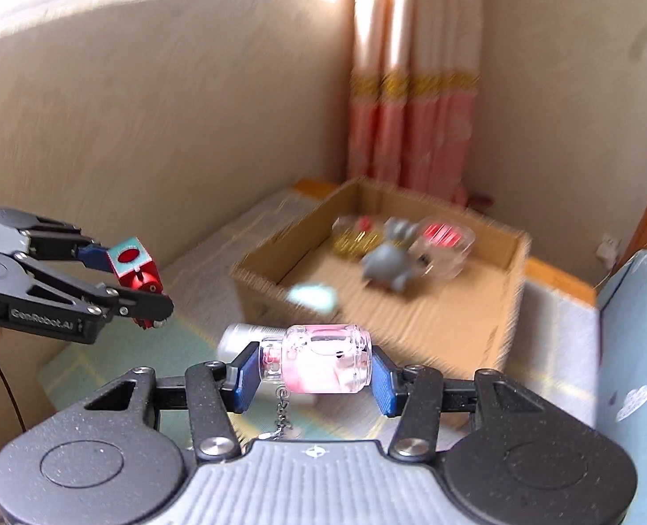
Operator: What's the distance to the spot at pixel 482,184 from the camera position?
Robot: 116.3 cm
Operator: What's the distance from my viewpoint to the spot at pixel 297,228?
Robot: 37.4 cm
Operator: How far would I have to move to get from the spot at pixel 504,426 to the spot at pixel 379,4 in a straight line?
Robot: 62.3 cm
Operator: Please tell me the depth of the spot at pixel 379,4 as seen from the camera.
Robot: 44.0 cm
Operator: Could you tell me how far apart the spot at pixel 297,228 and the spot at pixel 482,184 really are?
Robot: 105.7 cm
